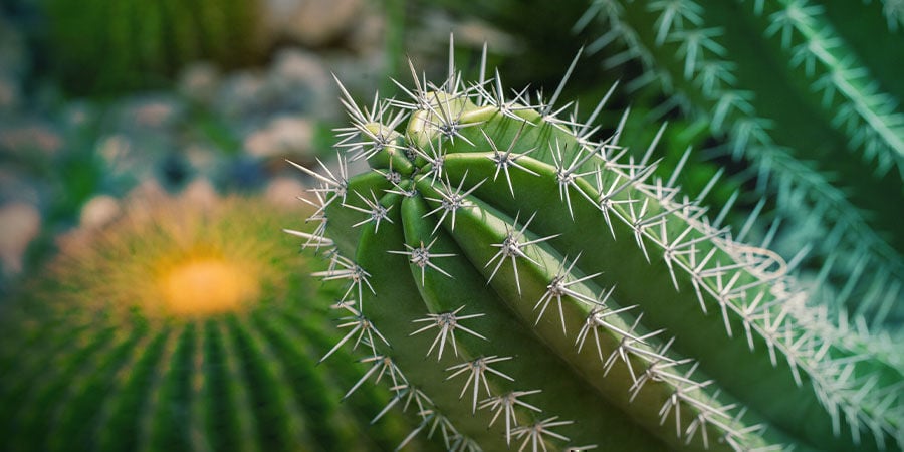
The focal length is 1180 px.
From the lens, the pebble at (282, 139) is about 42.9 inches away.
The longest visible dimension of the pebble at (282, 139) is 2.6 inches.
